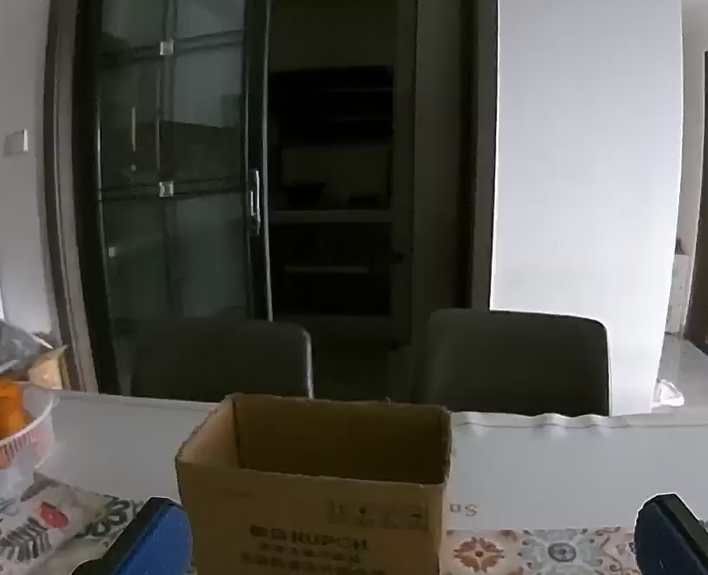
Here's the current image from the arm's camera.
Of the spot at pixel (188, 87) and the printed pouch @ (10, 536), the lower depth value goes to the printed pouch @ (10, 536).
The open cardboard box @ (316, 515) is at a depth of 0.41 meters.
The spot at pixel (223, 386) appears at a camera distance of 0.93 meters.
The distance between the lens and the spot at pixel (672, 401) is 1.84 meters.
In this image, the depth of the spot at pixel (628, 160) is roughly 1.46 meters.
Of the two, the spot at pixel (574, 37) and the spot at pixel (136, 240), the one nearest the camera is the spot at pixel (574, 37).
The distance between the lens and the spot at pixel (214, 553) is 0.44 meters.
